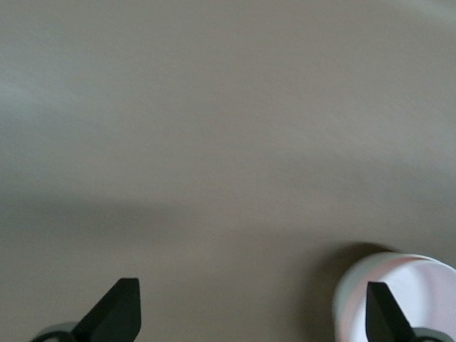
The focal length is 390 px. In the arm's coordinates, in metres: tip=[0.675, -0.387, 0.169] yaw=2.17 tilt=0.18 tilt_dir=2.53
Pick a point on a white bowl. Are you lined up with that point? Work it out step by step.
White bowl: at (353, 317)
Where the gripper would land: (233, 228)
Error right in the image ≈ 0.087 m
Error up in the image ≈ -0.063 m
Image right, in the arm's axes = (cos(yaw), sin(yaw)) = (cos(2.17), sin(2.17)) = (-0.564, 0.826)
Image up, in the arm's axes = (-sin(yaw), cos(yaw)) = (-0.826, -0.564)
Move = error right × image right + error up × image up = 0.087 × (-0.564, 0.826) + (-0.063) × (-0.826, -0.564) = (0.003, 0.107) m
Target = tip + move = (0.675, -0.387) + (0.003, 0.107) = (0.678, -0.280) m
Length of the move = √(0.003² + 0.107²) = 0.107 m
Lined up (within 0.02 m)? 0.107 ≥ 0.02, so no
